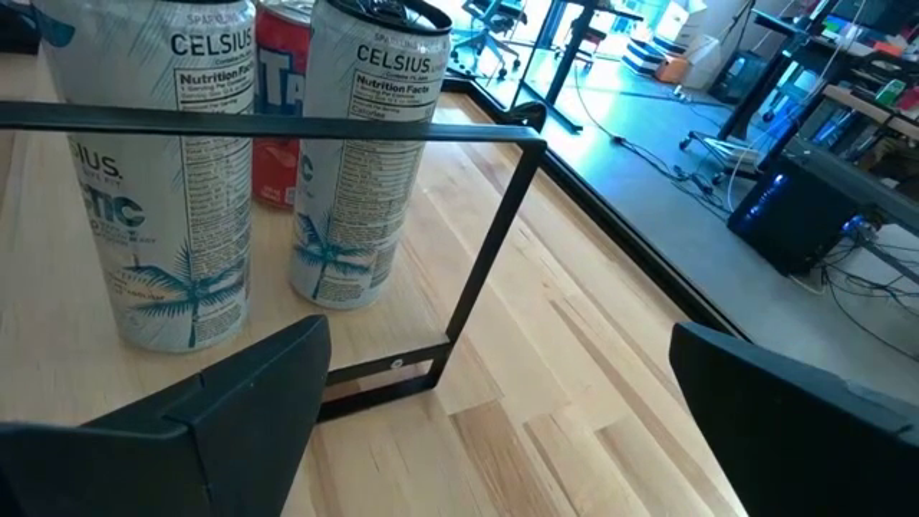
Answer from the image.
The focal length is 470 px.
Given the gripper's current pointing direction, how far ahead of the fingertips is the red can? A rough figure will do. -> Approximately 21 centimetres.
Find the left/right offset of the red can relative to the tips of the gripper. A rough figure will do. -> 14 centimetres left.
